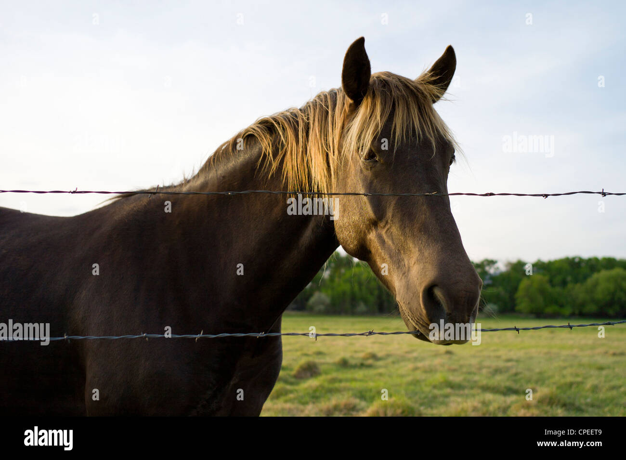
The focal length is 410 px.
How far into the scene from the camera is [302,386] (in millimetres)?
9664

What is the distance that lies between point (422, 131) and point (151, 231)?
5.80ft

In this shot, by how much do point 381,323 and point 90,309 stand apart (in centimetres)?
4260

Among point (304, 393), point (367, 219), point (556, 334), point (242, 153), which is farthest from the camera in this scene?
point (556, 334)

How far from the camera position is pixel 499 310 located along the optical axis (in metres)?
44.1

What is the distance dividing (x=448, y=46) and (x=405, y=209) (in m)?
1.28

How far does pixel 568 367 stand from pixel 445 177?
44.2 feet

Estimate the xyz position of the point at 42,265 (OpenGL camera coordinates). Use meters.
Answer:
(-1.76, -0.23, -2.68)

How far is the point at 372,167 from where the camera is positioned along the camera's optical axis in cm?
224

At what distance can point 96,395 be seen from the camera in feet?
7.50

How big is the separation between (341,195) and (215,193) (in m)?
0.76

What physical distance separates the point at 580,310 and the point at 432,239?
4074 cm

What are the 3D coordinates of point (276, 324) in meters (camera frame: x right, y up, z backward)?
(-0.26, -0.67, -2.91)

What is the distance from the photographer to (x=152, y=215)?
2713 mm

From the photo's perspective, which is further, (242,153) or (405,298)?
(242,153)

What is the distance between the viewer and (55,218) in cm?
305

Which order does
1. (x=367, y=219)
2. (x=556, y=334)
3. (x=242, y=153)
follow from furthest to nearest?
(x=556, y=334), (x=242, y=153), (x=367, y=219)

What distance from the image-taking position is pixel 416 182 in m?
2.13

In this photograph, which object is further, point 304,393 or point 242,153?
point 304,393

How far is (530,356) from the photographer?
1561 centimetres

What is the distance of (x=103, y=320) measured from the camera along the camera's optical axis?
7.78 ft

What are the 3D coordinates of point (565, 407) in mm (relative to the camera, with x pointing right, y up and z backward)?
(4743, -3337, -7734)
